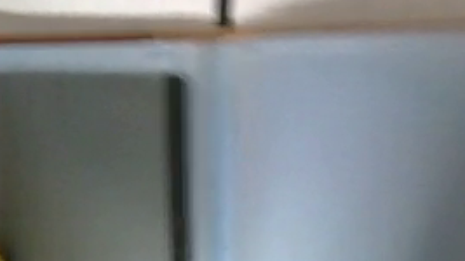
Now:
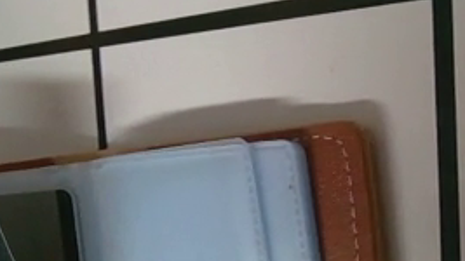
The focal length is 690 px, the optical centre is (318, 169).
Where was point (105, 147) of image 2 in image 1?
[231, 23]
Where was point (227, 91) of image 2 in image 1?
out of view
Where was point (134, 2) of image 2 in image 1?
out of view
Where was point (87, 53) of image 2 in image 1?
out of view
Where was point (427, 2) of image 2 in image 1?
out of view
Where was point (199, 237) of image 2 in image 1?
[417, 151]
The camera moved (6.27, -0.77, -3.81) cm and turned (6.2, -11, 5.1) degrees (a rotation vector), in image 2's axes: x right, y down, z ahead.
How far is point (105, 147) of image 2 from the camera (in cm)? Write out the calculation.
In image 1: (231, 23)
Lens distortion: small
Corrected for the turn = (231, 23) rotated by (-6.2, 11, -5.1) degrees = (355, 103)
Parallax in x = 355 - 105 = 250 px
Pixels from centre = 355 - 318 = 37 px
Depth = (focal length · move right - pixels from centre · move ahead) / parallax = (690 · 6.27 - 37 · (-3.81)) / 250 = (4326.3 - (-140.97)) / 250 = 4467.27 / 250 = 17.9 cm
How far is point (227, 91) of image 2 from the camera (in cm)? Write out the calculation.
In image 1: out of view, so can't triangulate
Estimated depth ≈ 15.1 cm
